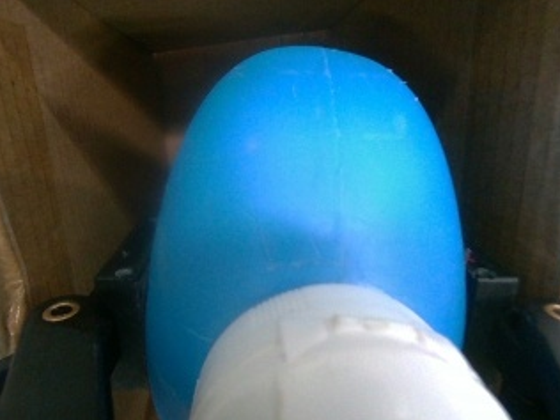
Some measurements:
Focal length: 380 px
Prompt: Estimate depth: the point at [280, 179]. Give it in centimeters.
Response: 6.5

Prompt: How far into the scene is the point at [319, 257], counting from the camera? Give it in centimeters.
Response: 6.4

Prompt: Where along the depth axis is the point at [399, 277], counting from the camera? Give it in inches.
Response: 2.7

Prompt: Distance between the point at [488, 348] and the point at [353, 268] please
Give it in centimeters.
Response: 3.6

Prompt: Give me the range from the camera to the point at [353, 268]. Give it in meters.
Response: 0.066

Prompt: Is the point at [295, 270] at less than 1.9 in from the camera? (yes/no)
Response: no

